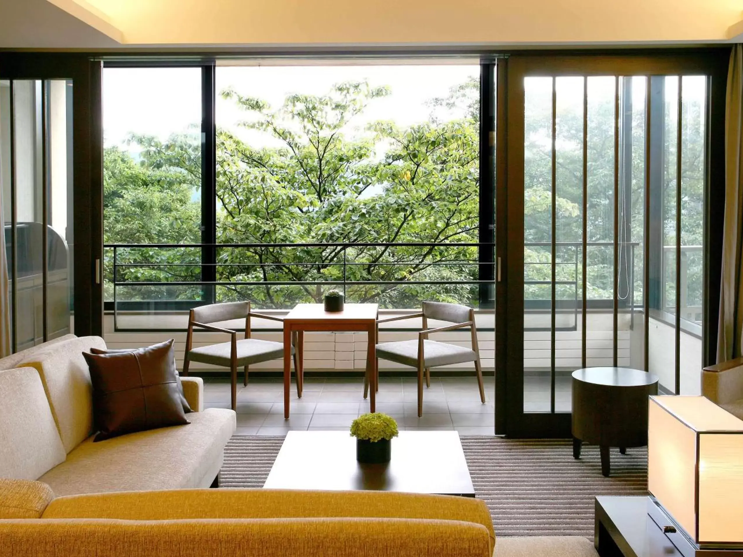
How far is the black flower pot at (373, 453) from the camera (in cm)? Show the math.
Opposite edges: (356, 451), (390, 451)
True span ~ 13.3 cm
Span in pixels = 390 - 356 = 34 px
Focal length ~ 710 px
Distance from the camera = focal length * true span / span in pixels = 710 * 13.3 / 34 = 277.7 cm
